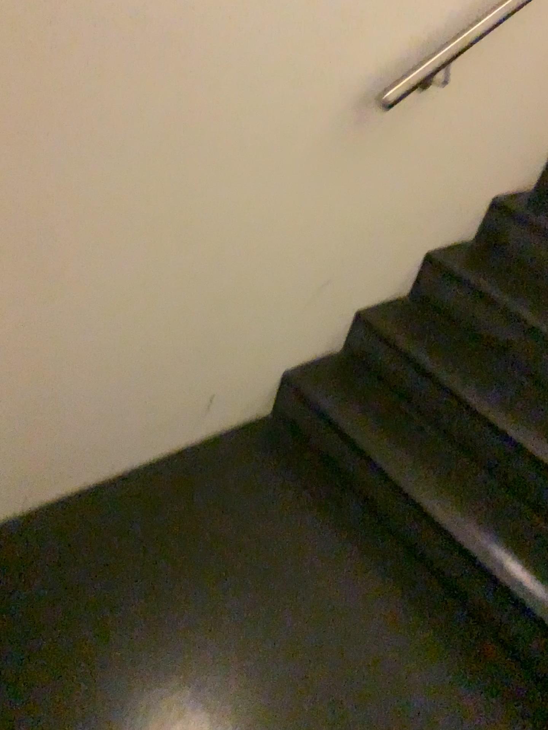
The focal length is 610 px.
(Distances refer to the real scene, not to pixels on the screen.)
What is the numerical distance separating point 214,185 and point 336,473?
947 mm

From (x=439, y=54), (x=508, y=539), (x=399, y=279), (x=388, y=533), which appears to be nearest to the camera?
(x=439, y=54)

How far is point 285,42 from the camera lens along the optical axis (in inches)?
45.1

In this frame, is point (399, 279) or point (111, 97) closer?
point (111, 97)

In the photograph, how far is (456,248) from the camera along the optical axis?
208 cm

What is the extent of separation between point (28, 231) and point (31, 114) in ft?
0.66

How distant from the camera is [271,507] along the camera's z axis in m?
1.66

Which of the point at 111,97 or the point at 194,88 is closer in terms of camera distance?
the point at 111,97

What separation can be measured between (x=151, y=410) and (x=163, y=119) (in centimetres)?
78

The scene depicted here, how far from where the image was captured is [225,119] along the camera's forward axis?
3.85ft

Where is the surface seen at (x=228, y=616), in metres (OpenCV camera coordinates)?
(-0.10, 0.60, 1.39)

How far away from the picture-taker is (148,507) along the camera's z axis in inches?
62.0

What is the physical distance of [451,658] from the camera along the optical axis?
143cm

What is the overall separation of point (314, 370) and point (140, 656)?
98cm

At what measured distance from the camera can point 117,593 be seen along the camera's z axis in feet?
4.51

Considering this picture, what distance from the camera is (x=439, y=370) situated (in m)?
1.80

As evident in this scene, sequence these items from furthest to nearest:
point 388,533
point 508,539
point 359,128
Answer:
point 388,533
point 508,539
point 359,128

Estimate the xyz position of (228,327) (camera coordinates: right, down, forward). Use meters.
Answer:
(-0.12, -0.08, 1.59)

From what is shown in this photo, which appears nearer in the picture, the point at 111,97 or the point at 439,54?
the point at 111,97

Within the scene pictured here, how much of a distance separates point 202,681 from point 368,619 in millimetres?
429

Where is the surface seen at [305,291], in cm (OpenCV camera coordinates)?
(9, -19, 172)

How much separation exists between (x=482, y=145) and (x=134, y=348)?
120cm

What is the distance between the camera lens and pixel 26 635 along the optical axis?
4.13 feet
